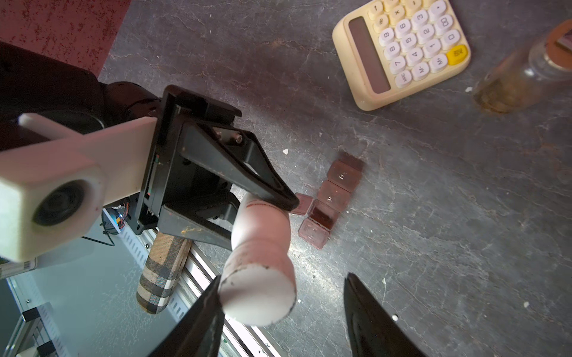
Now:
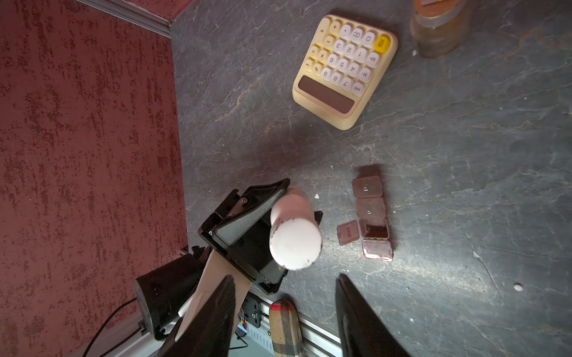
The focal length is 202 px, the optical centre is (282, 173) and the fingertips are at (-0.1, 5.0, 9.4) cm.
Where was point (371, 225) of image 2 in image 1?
[319, 211]
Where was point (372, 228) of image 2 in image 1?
[318, 213]
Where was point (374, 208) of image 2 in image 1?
[335, 198]
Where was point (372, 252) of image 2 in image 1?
[307, 233]
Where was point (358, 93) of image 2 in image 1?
[400, 84]
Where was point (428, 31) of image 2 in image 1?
[519, 75]
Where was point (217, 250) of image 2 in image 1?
[157, 130]
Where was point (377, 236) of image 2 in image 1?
[321, 223]
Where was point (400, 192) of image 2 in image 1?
[364, 199]
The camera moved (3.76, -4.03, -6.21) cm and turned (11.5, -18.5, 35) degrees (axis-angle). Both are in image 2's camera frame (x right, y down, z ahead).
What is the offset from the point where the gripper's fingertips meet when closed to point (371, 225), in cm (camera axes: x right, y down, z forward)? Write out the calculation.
Match in image 1: (319, 211)
Lens distortion: small
Corrected for the turn = (319, 211) rotated by (-11.5, 18.5, -35) degrees = (426, 205)
Shift in x = 426 - 371 = 55 px
Pixels from centre = 426 - 282 = 144 px
Depth = (focal length * move right - pixels from centre * move ahead) / shift = (202 * 3.76 - 144 * (-6.21)) / 55 = (759.52 - (-894.24)) / 55 = 1653.76 / 55 = 30.1 cm
Right of the camera ≈ 13.3 cm
Down from the camera ≈ 7.3 cm
Offset = (right, down, depth) - fingertips = (13.3, 7.3, 30.1) - (-0.1, 5.0, 9.4) = (13.4, 2.3, 20.7) cm
Would the fingertips close on that exact spot? no
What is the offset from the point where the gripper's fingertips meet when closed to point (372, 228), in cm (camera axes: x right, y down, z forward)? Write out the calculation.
Match in image 1: (318, 213)
Lens distortion: small
Corrected for the turn = (318, 213) rotated by (-11.5, 18.5, -35) degrees = (427, 208)
Shift in x = 427 - 372 = 55 px
Pixels from centre = 427 - 282 = 145 px
Depth = (focal length * move right - pixels from centre * move ahead) / shift = (202 * 3.76 - 145 * (-6.21)) / 55 = (759.52 - (-900.45)) / 55 = 1659.97 / 55 = 30.2 cm
Right of the camera ≈ 13.5 cm
Down from the camera ≈ 7.7 cm
Offset = (right, down, depth) - fingertips = (13.5, 7.7, 30.2) - (-0.1, 5.0, 9.4) = (13.6, 2.7, 20.8) cm
Would the fingertips close on that exact spot? no
